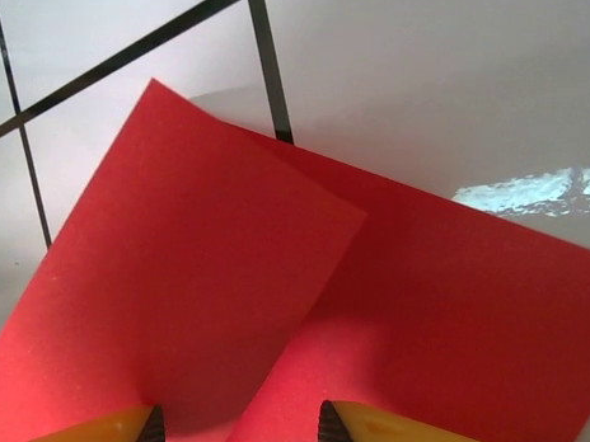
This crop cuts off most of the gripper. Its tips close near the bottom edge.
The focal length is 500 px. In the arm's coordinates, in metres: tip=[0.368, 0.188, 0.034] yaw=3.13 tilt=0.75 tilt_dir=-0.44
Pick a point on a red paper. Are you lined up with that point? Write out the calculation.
Red paper: at (196, 250)
Spot straight below the gripper: (296, 393)
Gap right in the image ≈ -0.013 m
Gap up in the image ≈ 0.032 m
Image right, in the arm's axes = (cos(yaw), sin(yaw)) = (cos(3.13), sin(3.13)) = (-1.000, 0.012)
Image up, in the arm's axes = (-sin(yaw), cos(yaw)) = (-0.012, -1.000)
Move = gap right * image right + gap up * image up = -0.013 * (-1.000, 0.012) + 0.032 * (-0.012, -1.000) = (0.013, -0.032) m
New position = tip + move = (0.368, 0.188) + (0.013, -0.032) = (0.381, 0.156) m
Distance to move = sqrt(0.013^2 + (-0.032)^2) = 0.035 m
Lined up (within 0.02 m)? 0.035 >= 0.02, so no
